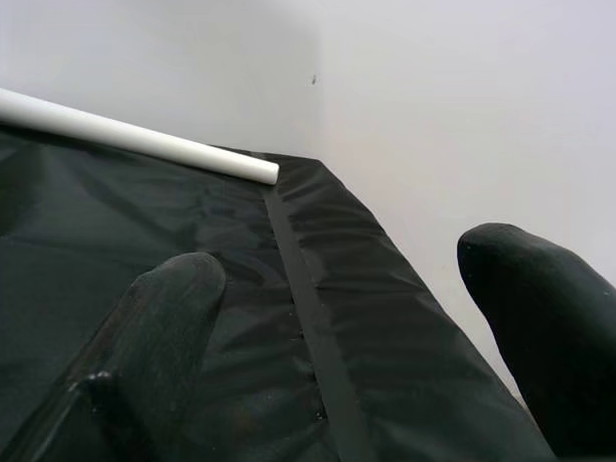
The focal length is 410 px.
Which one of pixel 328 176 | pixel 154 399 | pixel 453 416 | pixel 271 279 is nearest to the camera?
pixel 154 399

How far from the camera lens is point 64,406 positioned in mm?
55

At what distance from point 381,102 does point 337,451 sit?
50.4 cm

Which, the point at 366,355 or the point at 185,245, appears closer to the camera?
the point at 366,355

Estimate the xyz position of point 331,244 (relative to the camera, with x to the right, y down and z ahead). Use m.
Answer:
(0.021, 0.011, 0.360)

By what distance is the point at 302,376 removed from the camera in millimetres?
201

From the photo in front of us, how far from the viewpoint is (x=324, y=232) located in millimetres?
381

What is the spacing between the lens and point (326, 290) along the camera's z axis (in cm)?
28.7

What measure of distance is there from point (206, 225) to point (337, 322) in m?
0.15

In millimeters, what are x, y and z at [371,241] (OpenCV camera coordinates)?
(59, 9, 377)

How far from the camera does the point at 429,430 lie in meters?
0.19

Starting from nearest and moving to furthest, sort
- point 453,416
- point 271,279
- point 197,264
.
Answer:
point 197,264 < point 453,416 < point 271,279

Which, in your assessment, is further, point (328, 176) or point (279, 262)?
point (328, 176)

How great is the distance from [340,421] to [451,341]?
0.363ft

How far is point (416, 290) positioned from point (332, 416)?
0.15 metres

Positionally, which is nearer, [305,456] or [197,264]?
[197,264]

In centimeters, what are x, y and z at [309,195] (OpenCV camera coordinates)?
(0.2, -4.0, 46.4)

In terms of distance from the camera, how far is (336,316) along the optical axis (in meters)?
0.26

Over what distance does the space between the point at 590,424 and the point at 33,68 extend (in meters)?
0.61

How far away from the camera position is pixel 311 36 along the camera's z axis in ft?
1.72

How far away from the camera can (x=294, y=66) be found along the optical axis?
1.761ft

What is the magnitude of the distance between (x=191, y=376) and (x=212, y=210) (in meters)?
0.31

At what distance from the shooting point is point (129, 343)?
0.06 m
